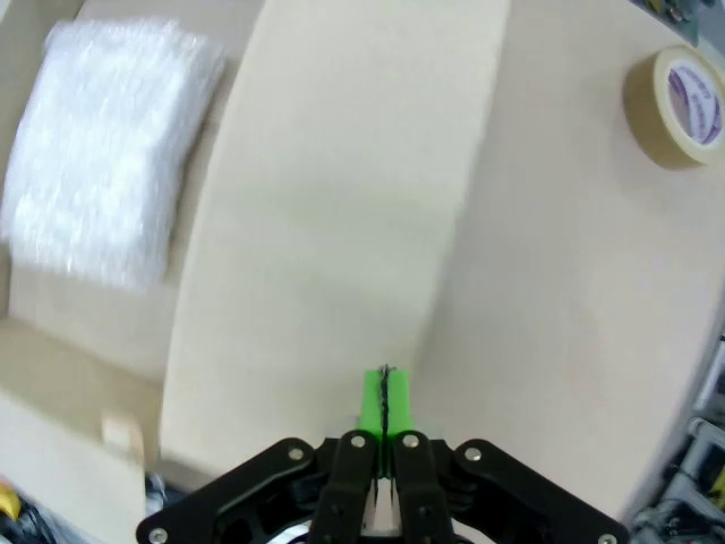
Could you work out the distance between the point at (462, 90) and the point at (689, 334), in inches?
13.8 inches
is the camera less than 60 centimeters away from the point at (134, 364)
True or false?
true
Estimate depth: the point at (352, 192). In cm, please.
19.0 centimeters
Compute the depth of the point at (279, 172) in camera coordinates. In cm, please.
19.0 centimeters
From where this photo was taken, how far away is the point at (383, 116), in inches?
7.2 inches
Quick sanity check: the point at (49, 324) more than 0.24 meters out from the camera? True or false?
true
